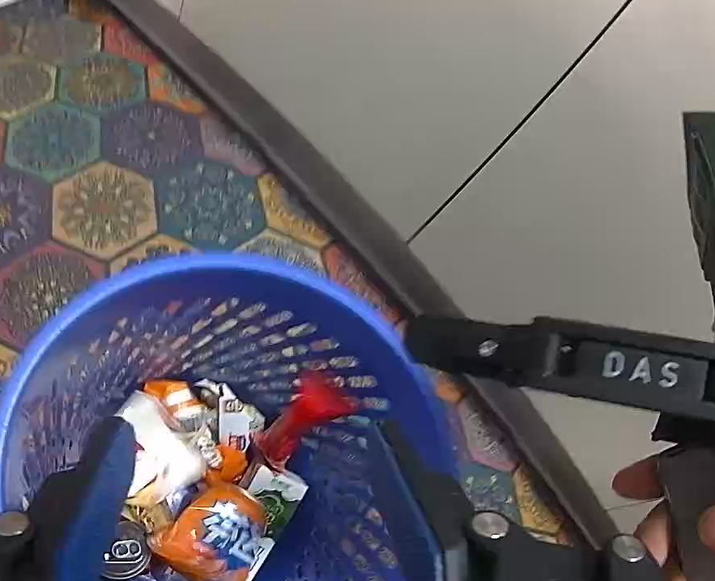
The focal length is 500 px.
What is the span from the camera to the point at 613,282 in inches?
16.94

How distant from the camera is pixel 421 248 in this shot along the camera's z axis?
563 millimetres

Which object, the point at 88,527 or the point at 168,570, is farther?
the point at 168,570

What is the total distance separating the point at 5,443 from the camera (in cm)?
19.6

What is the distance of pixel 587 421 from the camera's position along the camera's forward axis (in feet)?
1.753

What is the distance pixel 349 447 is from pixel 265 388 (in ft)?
0.302

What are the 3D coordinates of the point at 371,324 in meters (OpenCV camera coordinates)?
(0.009, 0.021, 0.313)

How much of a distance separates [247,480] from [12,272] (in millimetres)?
332

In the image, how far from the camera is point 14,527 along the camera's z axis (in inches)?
2.48

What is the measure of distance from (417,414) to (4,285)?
43.1 cm

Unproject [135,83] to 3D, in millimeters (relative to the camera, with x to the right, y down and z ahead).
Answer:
(-308, -304, 625)

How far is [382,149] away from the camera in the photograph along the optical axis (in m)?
0.518

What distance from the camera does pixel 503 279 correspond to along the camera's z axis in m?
0.513

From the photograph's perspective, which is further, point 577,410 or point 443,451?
point 577,410

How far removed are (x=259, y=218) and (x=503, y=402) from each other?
1.283ft

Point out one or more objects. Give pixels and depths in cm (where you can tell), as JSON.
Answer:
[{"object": "orange Fanta wrapper", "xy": [218, 536]}, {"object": "colourful hexagon-patterned rug", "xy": [64, 188], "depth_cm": 50.7}, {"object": "red wrapper", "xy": [307, 411]}]

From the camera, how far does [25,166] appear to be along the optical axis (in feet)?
1.622

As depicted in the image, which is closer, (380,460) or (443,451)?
(380,460)
